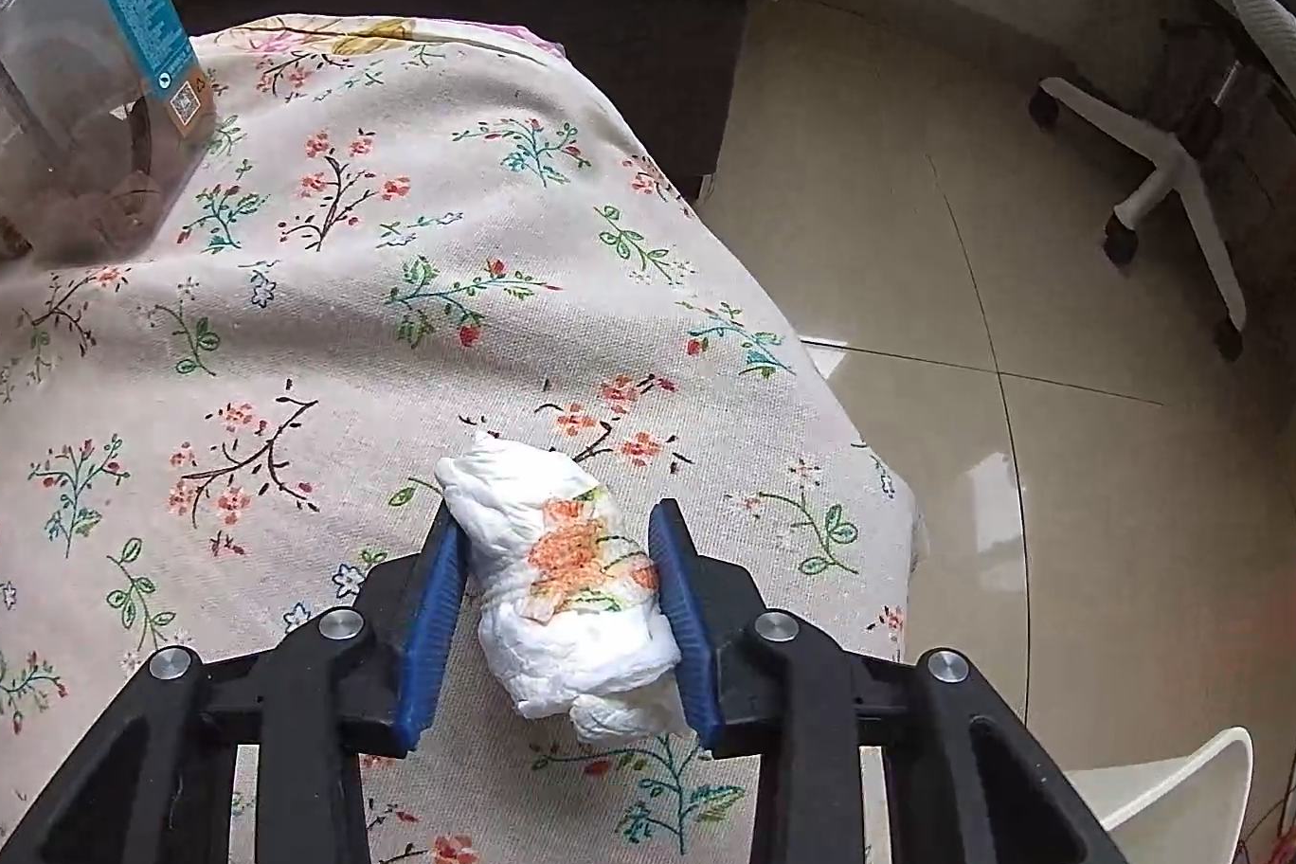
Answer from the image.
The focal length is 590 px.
1. 3 in: is the white tissue wider than that?
Options: Yes | No
No
